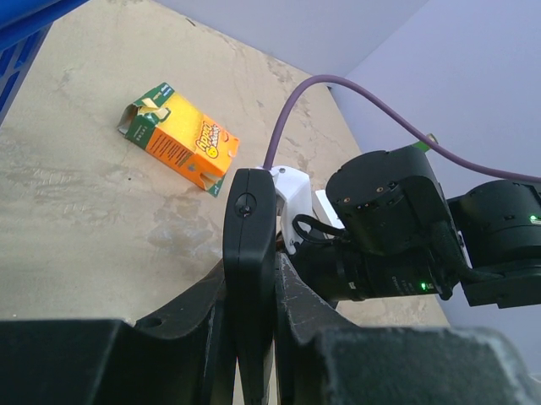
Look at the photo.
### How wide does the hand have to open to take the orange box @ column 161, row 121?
80 mm

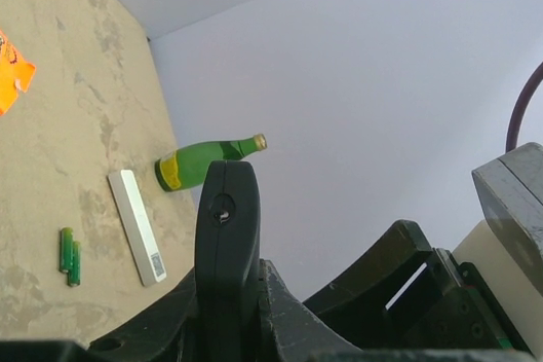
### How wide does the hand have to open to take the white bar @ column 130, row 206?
30 mm

